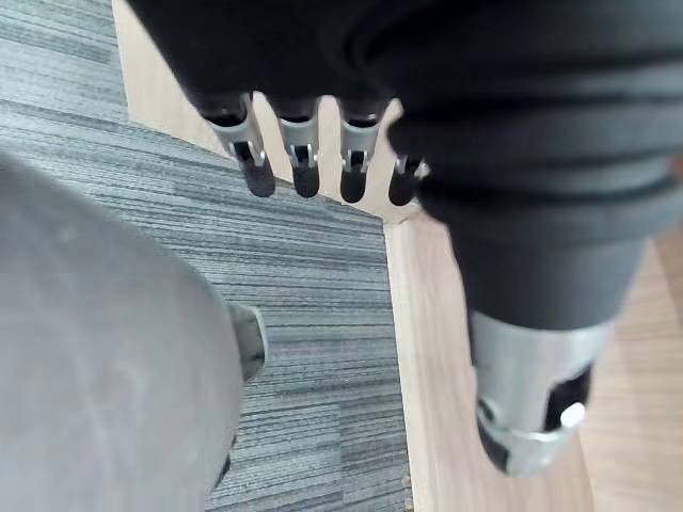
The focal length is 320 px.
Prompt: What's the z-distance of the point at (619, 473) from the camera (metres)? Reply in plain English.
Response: Somewhere near 0.489 metres.

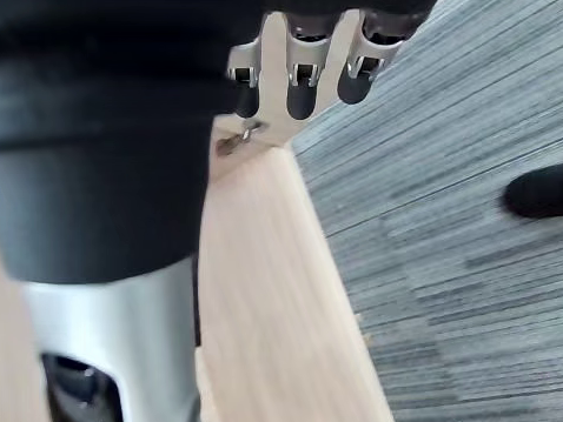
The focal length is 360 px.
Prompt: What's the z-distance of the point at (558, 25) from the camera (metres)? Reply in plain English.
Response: Somewhere near 0.509 metres.

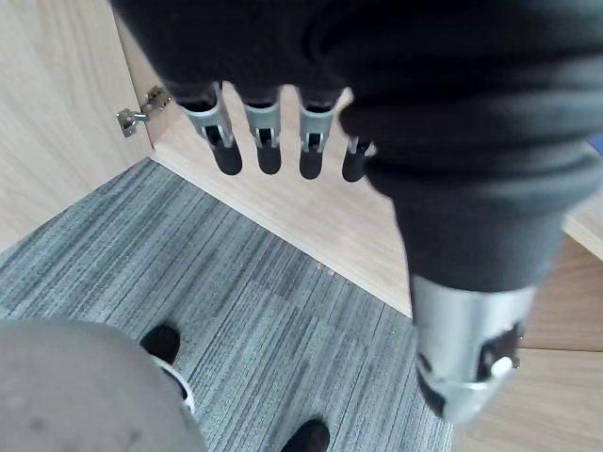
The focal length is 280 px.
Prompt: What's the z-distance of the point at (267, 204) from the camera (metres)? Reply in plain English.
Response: Somewhere near 0.572 metres.

